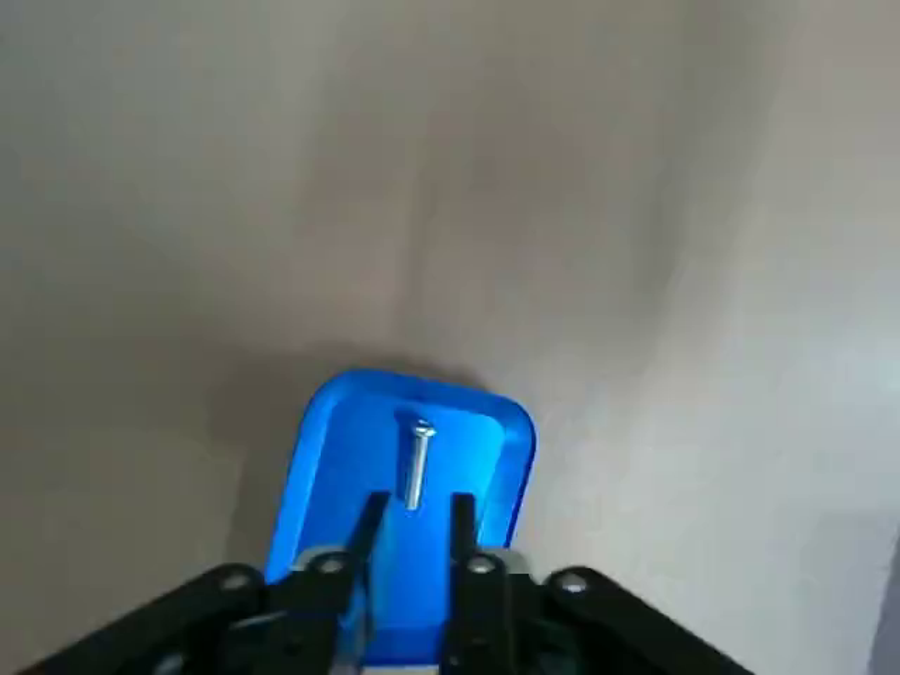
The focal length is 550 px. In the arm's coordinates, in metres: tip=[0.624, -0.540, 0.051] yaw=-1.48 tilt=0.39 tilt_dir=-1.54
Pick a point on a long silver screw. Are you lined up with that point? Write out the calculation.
Long silver screw: at (415, 460)
Where the gripper would land: (393, 480)
Offset right in the image ~ 0.007 m
Offset up in the image ~ 0.007 m
Image right, in the arm's axes = (cos(yaw), sin(yaw)) = (cos(-1.48), sin(-1.48)) = (0.091, -0.996)
Image up, in the arm's axes = (-sin(yaw), cos(yaw)) = (0.996, 0.091)
Move = offset right * image right + offset up * image up = 0.007 * (0.091, -0.996) + 0.007 * (0.996, 0.091) = (0.008, -0.006) m
Goal = tip + move = (0.624, -0.540) + (0.008, -0.006) = (0.632, -0.546) m
Length of the move = sqrt(0.008**2 + (-0.006)**2) = 0.010 m
Lined up (within 0.02 m)? 0.010 < 0.02, so yes
